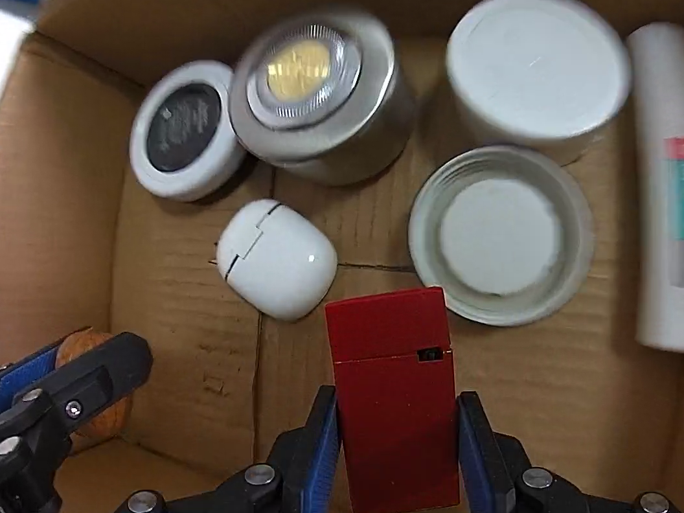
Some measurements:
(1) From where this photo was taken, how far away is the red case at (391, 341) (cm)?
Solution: 12.1 centimetres
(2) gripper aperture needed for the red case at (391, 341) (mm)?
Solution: 37 millimetres
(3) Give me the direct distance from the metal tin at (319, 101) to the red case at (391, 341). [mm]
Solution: 90 millimetres
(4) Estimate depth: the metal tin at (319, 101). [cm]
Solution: 13.1 centimetres
